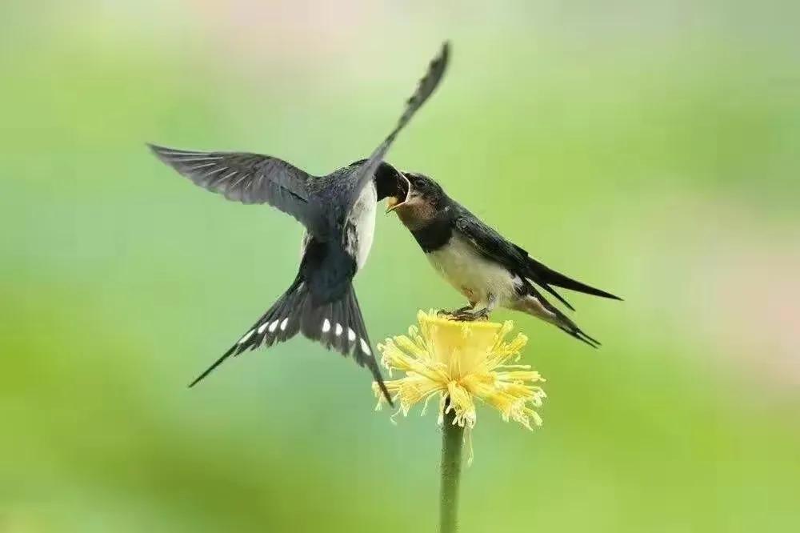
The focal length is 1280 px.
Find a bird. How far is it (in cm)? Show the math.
Location: (322, 238)
Opposite edges: (295, 334), (444, 44)
Size in pixels = √((444 - 295)² + (334 - 44)²) = 326 px
Actual size ≈ 19.4 cm
Depth = focal length × actual size / size in pixels = 1280 × 19.4 / 326 = 76.2 cm
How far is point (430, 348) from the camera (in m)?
0.724
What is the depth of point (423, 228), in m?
0.791
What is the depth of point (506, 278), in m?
0.788
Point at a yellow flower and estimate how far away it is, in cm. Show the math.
Location: (462, 370)
Opposite edges: (378, 349), (543, 390)
Size in pixels = √((543 - 378)² + (390 - 349)²) = 170 px
Actual size ≈ 9.5 cm
Depth = focal length × actual size / size in pixels = 1280 × 9.5 / 170 = 71.5 cm
